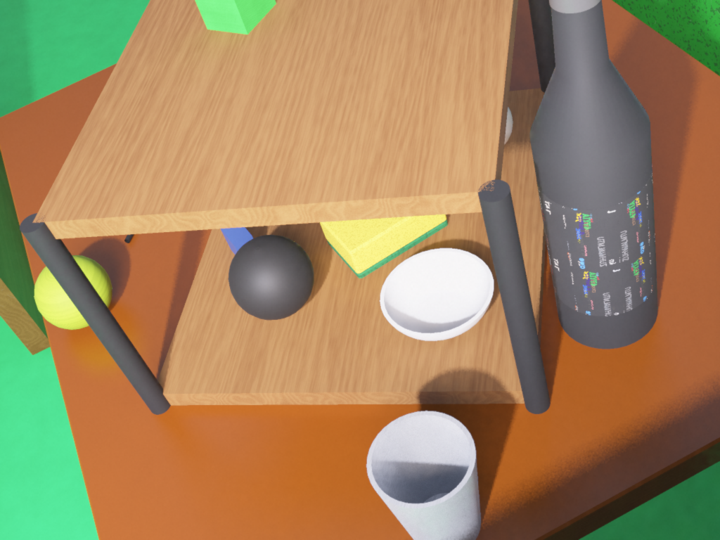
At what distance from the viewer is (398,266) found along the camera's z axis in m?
0.779

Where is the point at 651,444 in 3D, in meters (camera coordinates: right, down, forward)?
(0.202, 0.121, 0.665)

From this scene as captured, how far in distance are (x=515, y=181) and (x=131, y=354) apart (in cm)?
36.3

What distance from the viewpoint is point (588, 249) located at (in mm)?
649

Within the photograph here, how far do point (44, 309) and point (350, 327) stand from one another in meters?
0.281

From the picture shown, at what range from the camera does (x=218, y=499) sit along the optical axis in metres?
0.724

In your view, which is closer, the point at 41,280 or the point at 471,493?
the point at 471,493

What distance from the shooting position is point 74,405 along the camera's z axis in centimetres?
82.5

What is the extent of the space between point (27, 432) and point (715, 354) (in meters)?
1.376

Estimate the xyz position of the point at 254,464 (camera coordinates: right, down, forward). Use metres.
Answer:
(-0.081, 0.150, 0.737)

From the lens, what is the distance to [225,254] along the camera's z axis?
882mm

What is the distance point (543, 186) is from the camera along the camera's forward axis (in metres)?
0.634

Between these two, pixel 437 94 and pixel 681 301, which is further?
pixel 681 301

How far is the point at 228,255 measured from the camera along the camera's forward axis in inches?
34.62

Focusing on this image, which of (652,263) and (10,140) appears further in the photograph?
(10,140)

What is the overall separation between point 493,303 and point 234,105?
0.257 meters

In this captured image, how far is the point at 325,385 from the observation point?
75.0 centimetres
